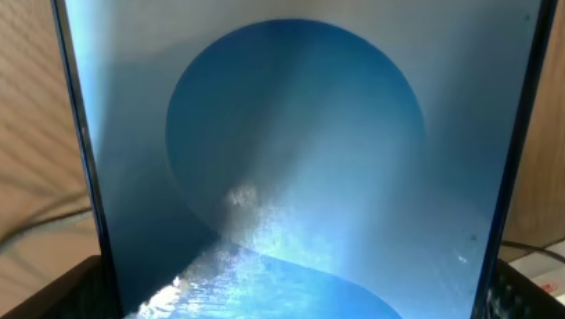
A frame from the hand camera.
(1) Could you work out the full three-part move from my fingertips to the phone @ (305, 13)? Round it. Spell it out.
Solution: Zero centimetres to the right, six centimetres up, zero centimetres back
